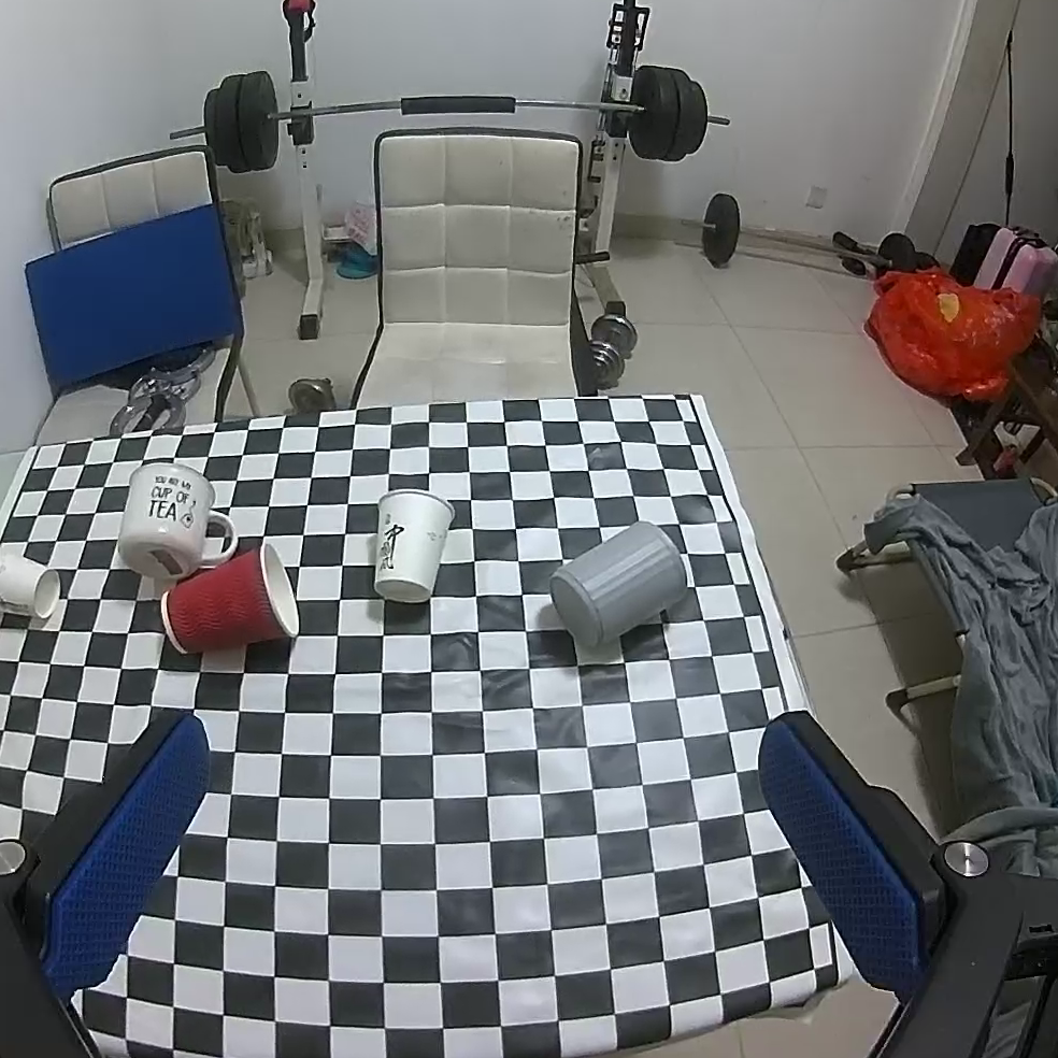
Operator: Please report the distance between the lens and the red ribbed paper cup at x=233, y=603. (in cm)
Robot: 54.6
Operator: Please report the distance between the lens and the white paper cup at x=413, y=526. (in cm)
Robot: 61.3
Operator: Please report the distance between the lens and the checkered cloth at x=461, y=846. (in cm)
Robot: 49.9
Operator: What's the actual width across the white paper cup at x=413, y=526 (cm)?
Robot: 6.3
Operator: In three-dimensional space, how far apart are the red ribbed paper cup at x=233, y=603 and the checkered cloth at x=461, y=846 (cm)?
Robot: 28.2
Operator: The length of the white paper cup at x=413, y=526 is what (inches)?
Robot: 4.1
